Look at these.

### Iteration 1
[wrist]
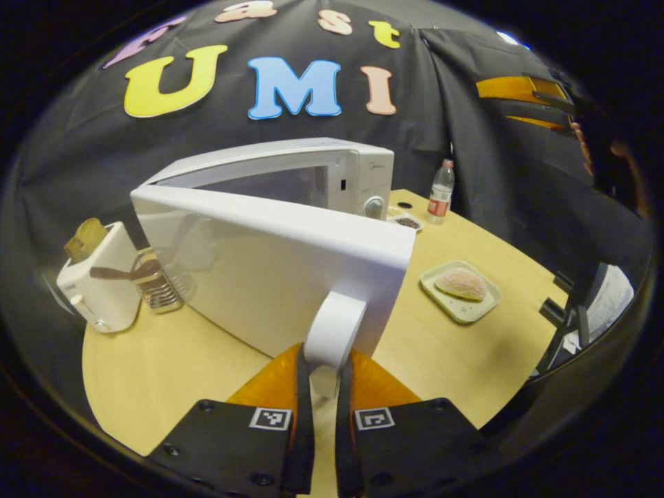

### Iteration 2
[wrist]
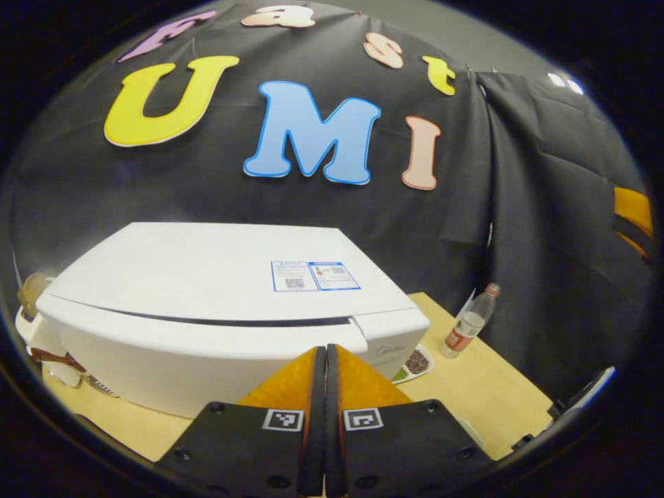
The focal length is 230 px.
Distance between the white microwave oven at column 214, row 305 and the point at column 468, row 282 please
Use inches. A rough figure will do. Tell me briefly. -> Close to 40 inches.
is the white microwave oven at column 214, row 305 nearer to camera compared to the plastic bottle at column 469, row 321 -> yep
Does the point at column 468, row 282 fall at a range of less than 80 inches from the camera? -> yep
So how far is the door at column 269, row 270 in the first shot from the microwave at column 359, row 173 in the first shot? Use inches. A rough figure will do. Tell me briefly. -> I'd say 11 inches.
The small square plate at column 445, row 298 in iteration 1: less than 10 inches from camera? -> nope
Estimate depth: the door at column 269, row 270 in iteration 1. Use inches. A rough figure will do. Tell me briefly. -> The camera is 6 inches from the door at column 269, row 270 in iteration 1.
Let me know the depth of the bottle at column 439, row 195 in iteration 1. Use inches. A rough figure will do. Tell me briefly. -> That's 23 inches.
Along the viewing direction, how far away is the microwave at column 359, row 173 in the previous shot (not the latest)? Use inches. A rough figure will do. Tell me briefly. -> Around 14 inches.
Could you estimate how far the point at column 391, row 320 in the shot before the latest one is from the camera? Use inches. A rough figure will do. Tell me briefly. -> Estimated at 14 inches.
